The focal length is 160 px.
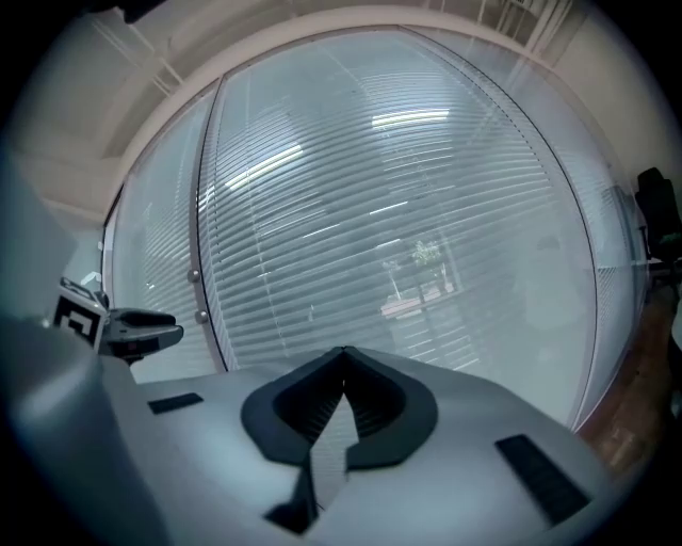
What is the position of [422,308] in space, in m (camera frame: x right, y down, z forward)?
(0.146, 0.070, 0.271)

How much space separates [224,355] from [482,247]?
603 mm

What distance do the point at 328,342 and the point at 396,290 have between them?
160 mm

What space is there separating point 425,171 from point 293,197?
0.282 meters

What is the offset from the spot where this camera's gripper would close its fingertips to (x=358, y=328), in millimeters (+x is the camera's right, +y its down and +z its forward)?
(37, 55, 178)

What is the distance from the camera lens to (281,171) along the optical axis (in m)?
0.323

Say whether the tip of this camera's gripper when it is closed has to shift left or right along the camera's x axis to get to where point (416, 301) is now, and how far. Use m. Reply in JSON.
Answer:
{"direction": "right", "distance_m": 0.141}

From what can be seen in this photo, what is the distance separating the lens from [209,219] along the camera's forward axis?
1.139ft

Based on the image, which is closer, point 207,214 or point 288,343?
point 288,343

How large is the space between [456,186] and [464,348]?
32.9cm

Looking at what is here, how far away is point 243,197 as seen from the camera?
334 millimetres

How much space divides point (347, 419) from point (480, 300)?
0.365 metres

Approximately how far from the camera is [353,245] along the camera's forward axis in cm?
29.3

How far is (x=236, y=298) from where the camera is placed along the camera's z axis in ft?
1.059

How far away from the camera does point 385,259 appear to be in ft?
0.933

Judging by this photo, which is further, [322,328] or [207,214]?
[207,214]

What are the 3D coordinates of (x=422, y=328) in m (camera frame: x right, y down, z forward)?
(0.148, 0.108, 0.269)

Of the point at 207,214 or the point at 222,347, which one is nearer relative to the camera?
the point at 222,347

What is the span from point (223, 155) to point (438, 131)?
1.953ft

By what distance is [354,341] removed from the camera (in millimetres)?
284

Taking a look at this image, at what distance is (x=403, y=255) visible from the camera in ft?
0.921

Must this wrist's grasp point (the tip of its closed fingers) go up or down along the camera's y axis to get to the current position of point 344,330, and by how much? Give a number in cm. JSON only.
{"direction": "down", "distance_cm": 5.8}

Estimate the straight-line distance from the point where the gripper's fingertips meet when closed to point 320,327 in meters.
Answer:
0.199

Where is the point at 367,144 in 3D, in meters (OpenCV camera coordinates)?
(0.055, -0.277, 0.299)

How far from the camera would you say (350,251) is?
11.56 inches
